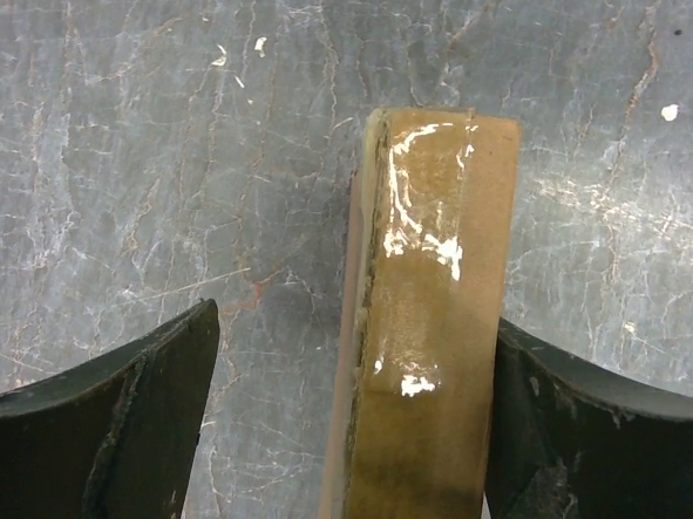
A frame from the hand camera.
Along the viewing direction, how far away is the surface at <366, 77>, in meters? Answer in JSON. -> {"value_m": 0.23}
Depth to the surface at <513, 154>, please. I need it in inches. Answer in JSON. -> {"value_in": 4}
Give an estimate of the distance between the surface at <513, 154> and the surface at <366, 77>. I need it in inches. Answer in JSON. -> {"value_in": 6}
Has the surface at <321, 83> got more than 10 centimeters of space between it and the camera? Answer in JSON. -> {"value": true}
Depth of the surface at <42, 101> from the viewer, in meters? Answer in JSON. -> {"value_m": 0.28}
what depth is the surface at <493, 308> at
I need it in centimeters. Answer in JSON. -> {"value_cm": 10}
